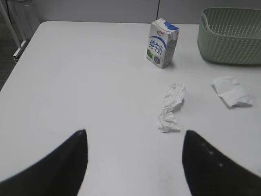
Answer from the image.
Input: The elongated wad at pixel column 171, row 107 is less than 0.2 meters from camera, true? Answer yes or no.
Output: No.
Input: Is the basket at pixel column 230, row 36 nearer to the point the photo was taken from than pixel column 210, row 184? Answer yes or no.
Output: No.
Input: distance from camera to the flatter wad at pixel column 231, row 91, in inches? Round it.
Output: Approx. 18 inches.
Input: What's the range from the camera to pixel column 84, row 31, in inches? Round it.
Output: Approx. 25 inches.
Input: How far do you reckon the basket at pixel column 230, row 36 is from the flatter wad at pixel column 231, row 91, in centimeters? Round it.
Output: Approx. 13 centimeters.
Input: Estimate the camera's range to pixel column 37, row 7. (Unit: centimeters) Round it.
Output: Approx. 64 centimeters.
